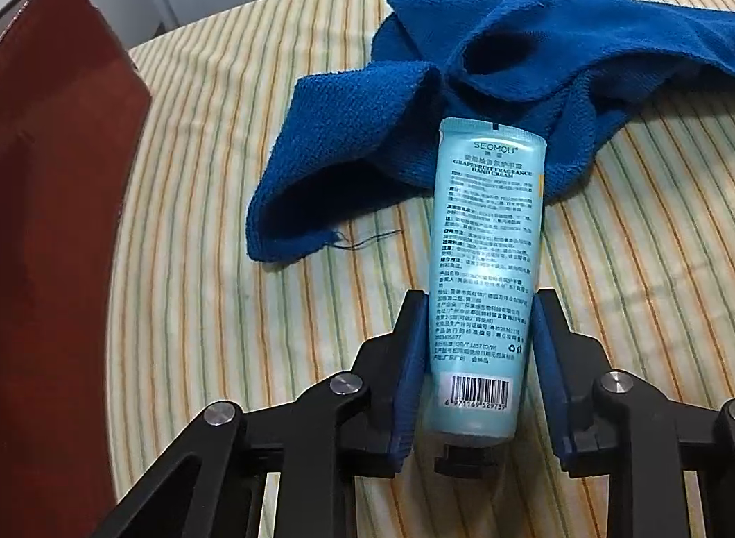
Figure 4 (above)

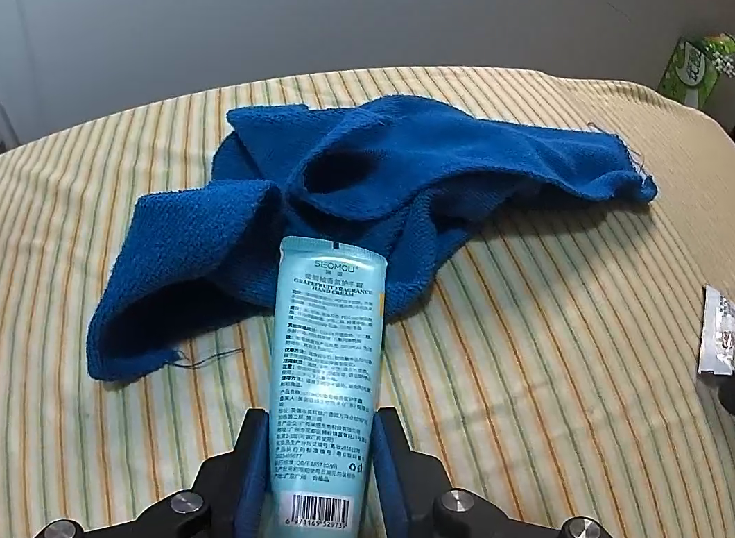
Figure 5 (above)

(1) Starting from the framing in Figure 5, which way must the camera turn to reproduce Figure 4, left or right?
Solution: left
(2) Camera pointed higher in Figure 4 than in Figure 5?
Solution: no
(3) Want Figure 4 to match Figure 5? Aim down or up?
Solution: up
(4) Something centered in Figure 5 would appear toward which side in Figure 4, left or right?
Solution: right
